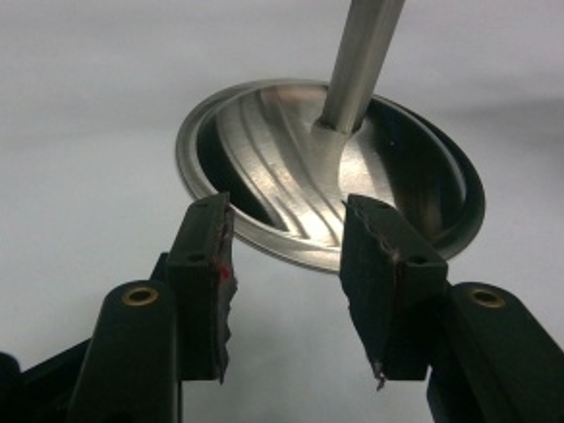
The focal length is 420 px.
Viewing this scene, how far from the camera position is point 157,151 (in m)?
0.187

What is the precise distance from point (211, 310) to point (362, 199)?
0.046 m

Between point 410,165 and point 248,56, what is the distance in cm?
13.4

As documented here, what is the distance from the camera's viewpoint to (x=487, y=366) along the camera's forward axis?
0.191ft

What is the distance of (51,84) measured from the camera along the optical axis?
0.696ft

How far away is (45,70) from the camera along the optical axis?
0.221 metres

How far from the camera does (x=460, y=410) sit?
6.5cm

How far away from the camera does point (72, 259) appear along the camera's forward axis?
13.7cm

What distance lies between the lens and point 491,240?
0.595ft

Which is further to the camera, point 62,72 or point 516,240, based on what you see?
point 62,72

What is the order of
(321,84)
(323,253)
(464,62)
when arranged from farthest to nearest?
1. (464,62)
2. (321,84)
3. (323,253)

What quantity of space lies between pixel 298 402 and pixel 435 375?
55 mm

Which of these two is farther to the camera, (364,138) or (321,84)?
(321,84)

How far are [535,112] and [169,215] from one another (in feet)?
0.803

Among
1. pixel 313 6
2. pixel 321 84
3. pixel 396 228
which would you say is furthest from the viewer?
pixel 313 6

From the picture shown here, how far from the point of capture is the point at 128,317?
0.211 ft

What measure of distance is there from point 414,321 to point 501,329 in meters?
0.015

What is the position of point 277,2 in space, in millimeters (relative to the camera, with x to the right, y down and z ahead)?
(-5, -178, 358)

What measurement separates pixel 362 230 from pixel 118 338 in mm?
54

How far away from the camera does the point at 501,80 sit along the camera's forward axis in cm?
30.8

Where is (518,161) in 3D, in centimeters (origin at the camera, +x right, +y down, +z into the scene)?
(12.5, -2.7, 23.2)

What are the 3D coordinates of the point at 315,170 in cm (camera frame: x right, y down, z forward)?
(1.5, -1.8, 18.8)

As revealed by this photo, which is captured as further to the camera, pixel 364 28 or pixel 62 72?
pixel 62 72
